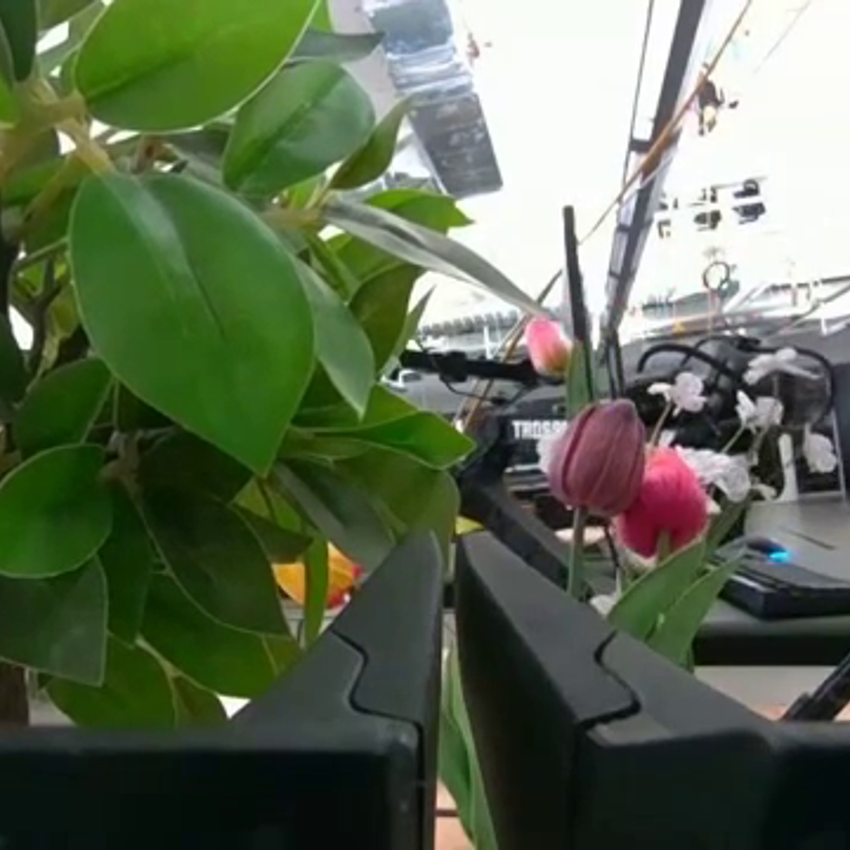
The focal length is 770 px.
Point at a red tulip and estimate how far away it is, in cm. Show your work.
Position in the image: (667, 508)
Endpoints: (645, 556), (689, 468)
Span in pixels = sqrt((689 - 645)^2 + (556 - 468)^2) = 98 px
True span ≈ 4.2 cm
Depth = focal length * true span / span in pixels = 770 * 4.2 / 98 = 33.0 cm
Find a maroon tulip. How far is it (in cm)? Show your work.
Position in the image: (593, 471)
Endpoints: (585, 509), (612, 401)
Span in pixels = sqrt((612 - 585)^2 + (509 - 401)^2) = 111 px
True span ≈ 4.6 cm
Depth = focal length * true span / span in pixels = 770 * 4.6 / 111 = 31.9 cm
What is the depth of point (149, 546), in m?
0.12
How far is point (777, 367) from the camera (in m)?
0.64
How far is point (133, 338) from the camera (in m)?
0.08
